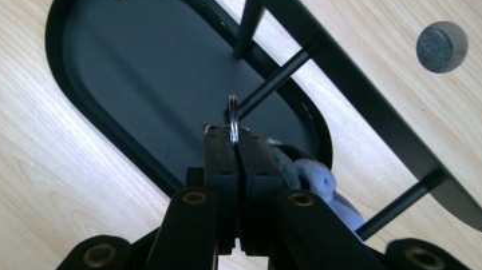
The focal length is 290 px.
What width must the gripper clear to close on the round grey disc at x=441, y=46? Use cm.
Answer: Approx. 5.0cm
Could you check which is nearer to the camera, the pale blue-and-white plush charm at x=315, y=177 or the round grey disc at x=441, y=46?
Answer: The pale blue-and-white plush charm
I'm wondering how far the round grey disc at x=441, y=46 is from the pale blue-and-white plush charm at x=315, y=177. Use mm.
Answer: Approx. 257mm
